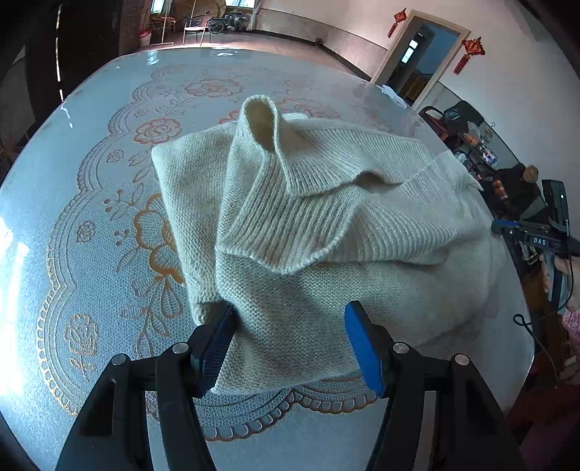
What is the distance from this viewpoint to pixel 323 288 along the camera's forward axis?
0.126 meters

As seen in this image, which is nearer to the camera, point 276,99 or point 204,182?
point 204,182

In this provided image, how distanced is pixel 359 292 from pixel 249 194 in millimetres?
90

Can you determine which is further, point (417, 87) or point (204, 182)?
point (417, 87)

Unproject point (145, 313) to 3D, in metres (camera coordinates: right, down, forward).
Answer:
(-0.083, 0.039, 0.105)

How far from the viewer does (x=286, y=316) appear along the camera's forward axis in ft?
0.370

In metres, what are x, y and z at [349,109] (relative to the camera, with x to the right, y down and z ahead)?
(0.111, -0.252, 0.347)

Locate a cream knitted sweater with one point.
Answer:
(290, 225)

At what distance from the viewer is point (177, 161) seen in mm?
143

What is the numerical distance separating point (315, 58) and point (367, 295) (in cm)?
521.1

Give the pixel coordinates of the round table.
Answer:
[72, 152]

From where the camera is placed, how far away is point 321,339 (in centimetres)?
11.6

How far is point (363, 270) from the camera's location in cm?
13.6

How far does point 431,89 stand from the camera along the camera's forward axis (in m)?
2.405

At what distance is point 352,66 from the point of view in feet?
11.805

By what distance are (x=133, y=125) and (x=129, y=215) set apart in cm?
14.6

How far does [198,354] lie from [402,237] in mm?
135

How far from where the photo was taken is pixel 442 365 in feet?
0.210

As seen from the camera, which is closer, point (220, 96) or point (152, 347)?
point (152, 347)
